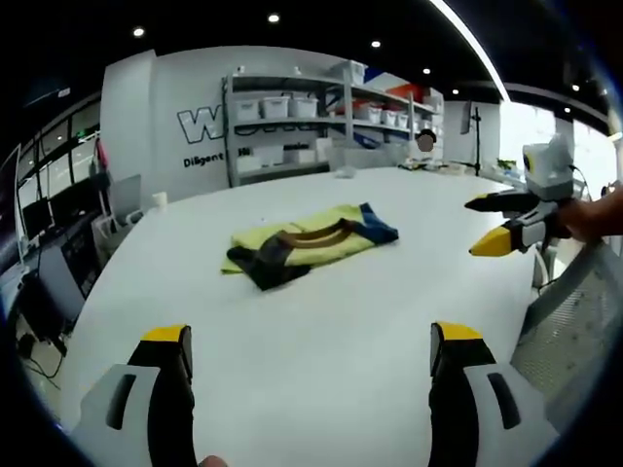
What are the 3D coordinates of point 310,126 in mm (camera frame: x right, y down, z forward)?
(-88, -1589, 2815)

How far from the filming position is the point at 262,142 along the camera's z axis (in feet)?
8.28

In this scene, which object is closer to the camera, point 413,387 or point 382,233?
point 413,387

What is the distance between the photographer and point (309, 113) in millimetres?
2148

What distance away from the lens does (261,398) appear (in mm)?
138

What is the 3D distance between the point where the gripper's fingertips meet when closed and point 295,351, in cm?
10.0

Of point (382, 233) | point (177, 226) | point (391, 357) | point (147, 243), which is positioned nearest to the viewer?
point (391, 357)

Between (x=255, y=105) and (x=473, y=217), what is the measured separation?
2.19 meters

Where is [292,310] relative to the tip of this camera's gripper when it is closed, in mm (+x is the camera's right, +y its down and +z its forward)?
(-27, 48, 124)

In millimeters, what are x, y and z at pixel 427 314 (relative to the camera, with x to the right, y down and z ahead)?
(141, 103, 218)

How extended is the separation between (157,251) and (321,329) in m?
0.45

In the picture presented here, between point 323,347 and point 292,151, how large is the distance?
102.99 inches

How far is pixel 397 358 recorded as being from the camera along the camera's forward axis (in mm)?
170

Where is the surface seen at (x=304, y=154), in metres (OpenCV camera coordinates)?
(-0.143, -0.959, 2.388)

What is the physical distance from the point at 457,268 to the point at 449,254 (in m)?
0.05

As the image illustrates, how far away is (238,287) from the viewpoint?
0.29 metres

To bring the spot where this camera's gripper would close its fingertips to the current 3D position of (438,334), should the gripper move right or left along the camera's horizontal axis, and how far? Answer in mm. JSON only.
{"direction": "right", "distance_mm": 66}

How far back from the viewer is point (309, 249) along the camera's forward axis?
348 millimetres

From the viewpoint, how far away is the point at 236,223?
538 millimetres

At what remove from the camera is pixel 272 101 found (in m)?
1.86

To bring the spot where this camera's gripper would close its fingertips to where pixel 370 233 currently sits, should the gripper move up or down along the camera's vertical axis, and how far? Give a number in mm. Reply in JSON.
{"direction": "up", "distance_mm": 51}

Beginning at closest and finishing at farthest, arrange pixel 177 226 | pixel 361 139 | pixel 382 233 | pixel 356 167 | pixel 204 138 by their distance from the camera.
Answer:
pixel 382 233 → pixel 177 226 → pixel 356 167 → pixel 204 138 → pixel 361 139

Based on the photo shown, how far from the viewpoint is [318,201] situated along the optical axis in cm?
68.2

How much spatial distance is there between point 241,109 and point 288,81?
73.8cm

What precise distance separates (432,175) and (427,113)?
373.2cm

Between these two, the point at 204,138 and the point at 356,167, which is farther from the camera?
the point at 204,138

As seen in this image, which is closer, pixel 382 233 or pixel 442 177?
pixel 382 233
